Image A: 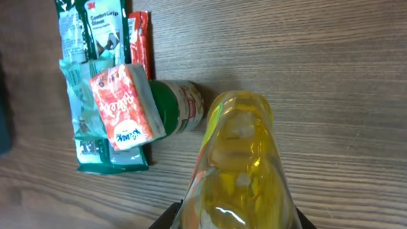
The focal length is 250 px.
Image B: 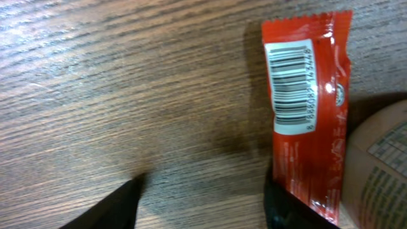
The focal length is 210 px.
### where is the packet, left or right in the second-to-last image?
left

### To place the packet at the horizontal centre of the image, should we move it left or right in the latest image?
left

